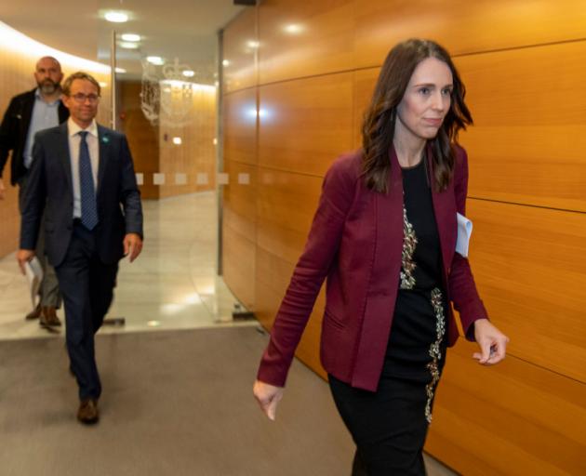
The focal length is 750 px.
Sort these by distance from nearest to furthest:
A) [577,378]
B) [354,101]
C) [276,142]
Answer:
[577,378]
[354,101]
[276,142]

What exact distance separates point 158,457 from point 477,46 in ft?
7.73

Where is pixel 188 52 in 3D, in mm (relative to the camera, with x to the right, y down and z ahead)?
(-795, -1411, 5719)

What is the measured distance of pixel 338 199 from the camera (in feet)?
6.38

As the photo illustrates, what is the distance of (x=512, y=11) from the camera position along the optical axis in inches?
114

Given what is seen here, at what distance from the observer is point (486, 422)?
10.5ft

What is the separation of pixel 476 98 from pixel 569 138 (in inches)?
21.4

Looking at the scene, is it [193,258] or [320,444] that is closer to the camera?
[320,444]

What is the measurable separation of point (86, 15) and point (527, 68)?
4652 mm

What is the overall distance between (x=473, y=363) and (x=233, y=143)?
3.25 meters

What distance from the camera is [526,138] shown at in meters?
2.88

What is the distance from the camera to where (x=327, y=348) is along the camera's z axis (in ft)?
6.64

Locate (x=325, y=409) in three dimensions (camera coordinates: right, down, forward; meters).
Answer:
(0.18, 0.96, 4.22)

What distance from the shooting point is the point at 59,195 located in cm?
389

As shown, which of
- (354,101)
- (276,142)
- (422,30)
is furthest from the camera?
(276,142)

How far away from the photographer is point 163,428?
155 inches

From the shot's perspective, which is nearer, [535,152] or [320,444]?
[535,152]

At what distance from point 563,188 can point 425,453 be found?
1.57 metres

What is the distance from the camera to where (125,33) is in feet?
18.1

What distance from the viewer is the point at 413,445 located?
1998 millimetres

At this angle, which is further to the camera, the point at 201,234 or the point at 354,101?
the point at 201,234

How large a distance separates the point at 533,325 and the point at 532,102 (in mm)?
856

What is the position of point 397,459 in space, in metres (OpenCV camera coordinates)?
(0.27, 0.58, 1.97)
